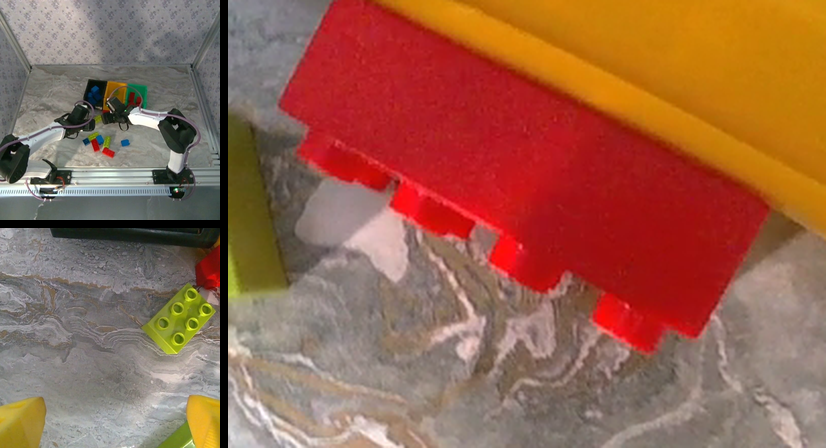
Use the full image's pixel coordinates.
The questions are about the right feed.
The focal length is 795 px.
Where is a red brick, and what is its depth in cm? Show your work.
Position in the image: (522, 199)
Endpoints: (300, 64), (726, 287)
Size in the image = √((726 - 300)² + (287 - 64)²) = 481 px
Real size ≈ 6.3 cm
Depth = focal length · real size / size in the image = 795 · 6.3 / 481 = 10.4 cm
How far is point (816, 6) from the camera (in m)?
0.075
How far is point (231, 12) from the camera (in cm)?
14.7
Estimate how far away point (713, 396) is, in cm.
12.5
